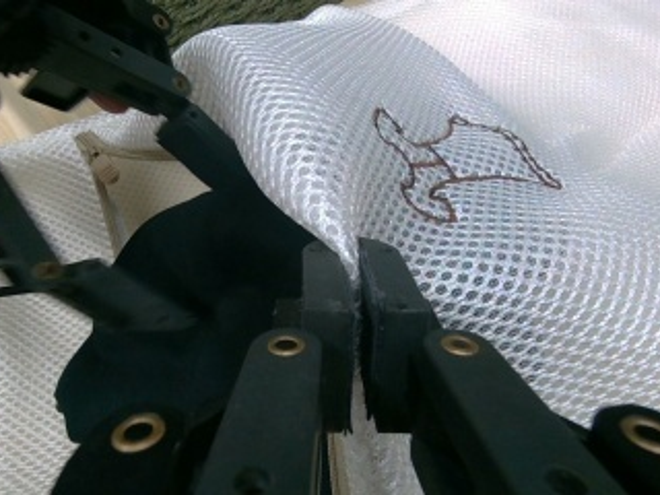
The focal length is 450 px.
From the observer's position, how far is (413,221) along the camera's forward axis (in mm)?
158

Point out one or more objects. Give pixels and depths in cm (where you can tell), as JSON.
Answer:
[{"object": "black garment", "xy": [203, 256], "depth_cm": 17.7}, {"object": "pale drawstring", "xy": [104, 163], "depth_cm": 22.8}, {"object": "mesh bag", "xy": [510, 256]}]

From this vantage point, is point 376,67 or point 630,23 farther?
point 630,23

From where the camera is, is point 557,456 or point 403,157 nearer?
point 557,456

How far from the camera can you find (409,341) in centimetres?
7.9

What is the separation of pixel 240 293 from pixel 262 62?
0.288ft

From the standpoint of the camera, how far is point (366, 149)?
0.16 meters

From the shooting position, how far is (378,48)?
22.0cm

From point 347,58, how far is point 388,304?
5.91 inches

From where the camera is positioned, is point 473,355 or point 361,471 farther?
point 361,471

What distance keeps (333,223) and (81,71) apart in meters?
0.11

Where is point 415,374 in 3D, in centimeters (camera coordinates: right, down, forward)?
(1.4, 2.2, 7.7)

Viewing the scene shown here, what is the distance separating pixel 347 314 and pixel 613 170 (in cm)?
25.8

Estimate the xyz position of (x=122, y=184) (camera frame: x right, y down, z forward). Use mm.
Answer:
(-110, -33, 232)

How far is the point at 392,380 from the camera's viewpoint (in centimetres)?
8.1

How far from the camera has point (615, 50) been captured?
12.23 inches

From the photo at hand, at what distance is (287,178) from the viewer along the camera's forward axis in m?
0.12

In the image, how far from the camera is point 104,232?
218 millimetres
